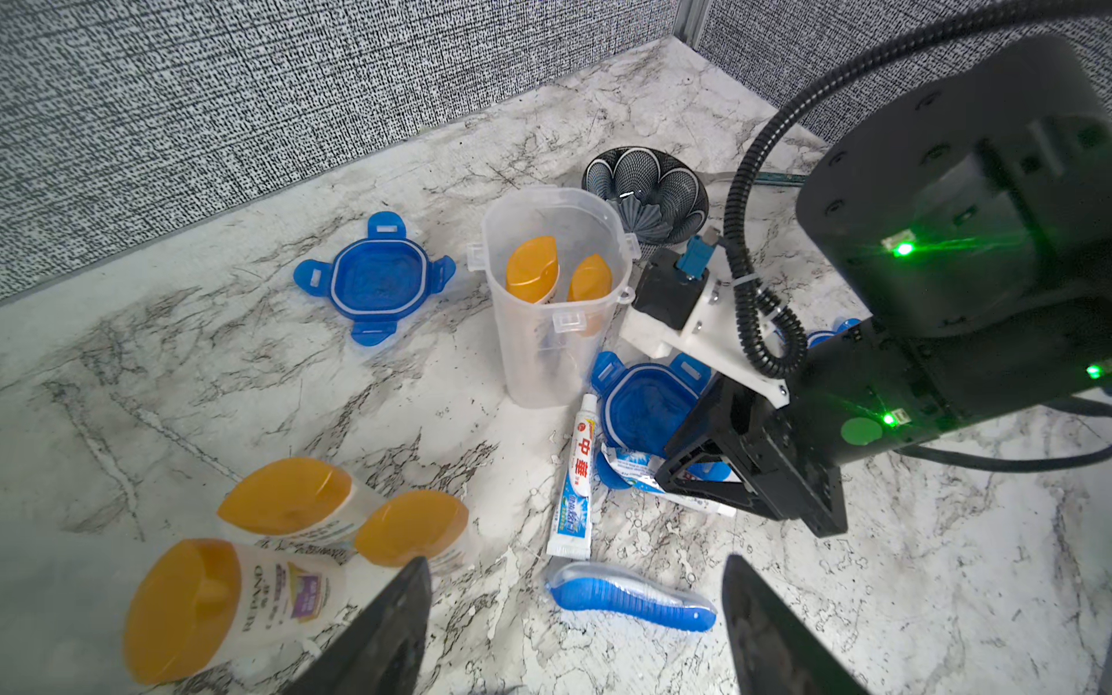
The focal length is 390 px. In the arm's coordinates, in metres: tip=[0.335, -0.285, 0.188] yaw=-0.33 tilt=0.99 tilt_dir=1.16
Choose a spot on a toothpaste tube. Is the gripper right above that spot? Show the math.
Toothpaste tube: pixel (569, 539)
Spot straight below the gripper: (535, 585)
Error right in the picture ≈ 0.021 m
Error up in the picture ≈ 0.024 m
Picture right, in the arm's axes = (cos(yaw), sin(yaw)) = (cos(-0.33), sin(-0.33)) = (0.946, -0.324)
Picture up, in the arm's axes = (-sin(yaw), cos(yaw)) = (0.324, 0.946)
Move = error right * picture right + error up * picture up = 0.021 * (0.946, -0.324) + 0.024 * (0.324, 0.946) = (0.028, 0.016) m
New position = tip + move = (0.335, -0.285) + (0.028, 0.016) = (0.363, -0.269) m
Length of the move = sqrt(0.028^2 + 0.016^2) = 0.032 m
Lined up (within 0.02 m)? 0.032 >= 0.02, so no
